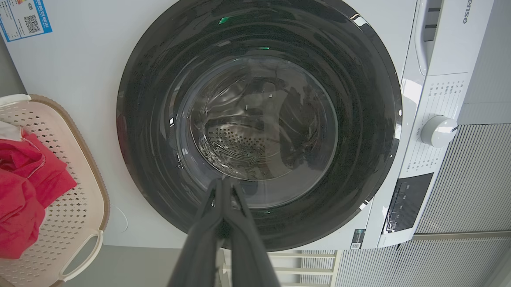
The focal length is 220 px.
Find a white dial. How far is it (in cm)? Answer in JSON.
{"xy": [438, 131], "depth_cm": 33.3}
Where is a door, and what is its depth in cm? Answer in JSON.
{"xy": [255, 119], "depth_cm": 40.4}
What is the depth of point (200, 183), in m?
0.440
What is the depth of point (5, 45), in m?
0.371
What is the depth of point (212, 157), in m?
0.448
